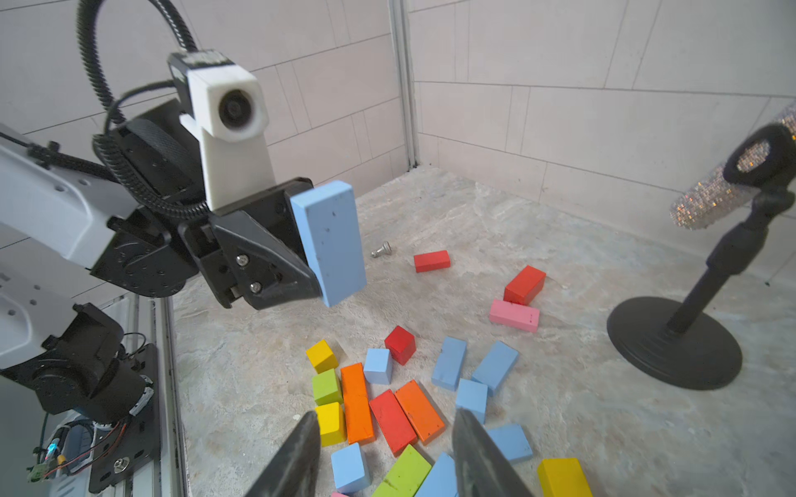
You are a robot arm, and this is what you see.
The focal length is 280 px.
[request] If the green brick located at x=410, y=470 and the blue block located at x=324, y=208 were lined up directly in front of the lens without changing how far each is from it, which would stay fully visible, the blue block located at x=324, y=208 or the green brick located at x=410, y=470?
1. the green brick 2. the blue block
[reply] 2
[request] Relative to the blue brick located at x=349, y=468, does the blue block located at x=324, y=208 belong to the foreground or the background of the shot?
1. the foreground 2. the background
[reply] 1
